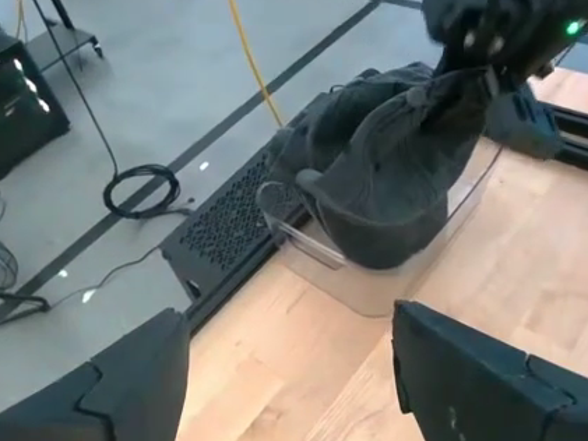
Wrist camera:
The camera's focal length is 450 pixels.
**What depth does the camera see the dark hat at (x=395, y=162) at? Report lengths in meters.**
Around 0.414 m

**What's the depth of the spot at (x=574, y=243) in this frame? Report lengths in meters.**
Around 0.516 m

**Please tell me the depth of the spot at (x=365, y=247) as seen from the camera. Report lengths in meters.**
Around 0.438 m

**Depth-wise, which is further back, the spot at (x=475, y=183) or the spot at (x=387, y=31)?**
The spot at (x=387, y=31)

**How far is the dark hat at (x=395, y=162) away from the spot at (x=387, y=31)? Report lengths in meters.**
Around 2.337 m

